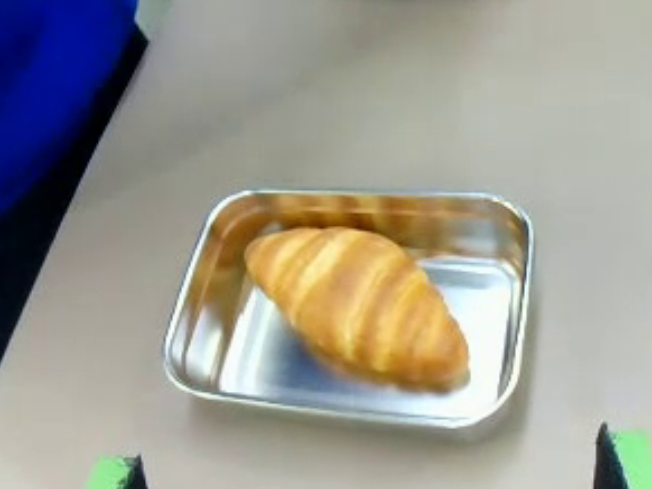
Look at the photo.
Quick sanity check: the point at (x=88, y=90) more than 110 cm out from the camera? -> no
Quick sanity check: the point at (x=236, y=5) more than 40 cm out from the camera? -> yes
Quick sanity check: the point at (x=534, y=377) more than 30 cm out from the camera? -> yes
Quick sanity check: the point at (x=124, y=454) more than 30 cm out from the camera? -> yes
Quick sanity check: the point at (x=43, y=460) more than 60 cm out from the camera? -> no
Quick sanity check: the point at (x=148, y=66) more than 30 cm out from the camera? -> yes
